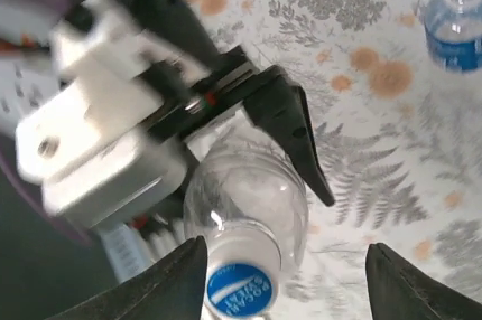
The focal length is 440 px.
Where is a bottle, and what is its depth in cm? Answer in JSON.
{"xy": [466, 12], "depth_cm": 34.1}
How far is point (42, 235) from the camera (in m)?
0.579
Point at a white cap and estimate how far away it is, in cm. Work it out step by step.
Pixel: (246, 259)
Edges: (240, 317), (246, 228)
Size in pixels = √((246 − 240)² + (317 − 228)²) = 89 px
Actual size ≈ 3.4 cm
Distance = focal length × actual size / size in pixels = 440 × 3.4 / 89 = 16.8 cm
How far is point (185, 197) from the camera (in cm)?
22.0
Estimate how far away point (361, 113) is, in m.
0.489
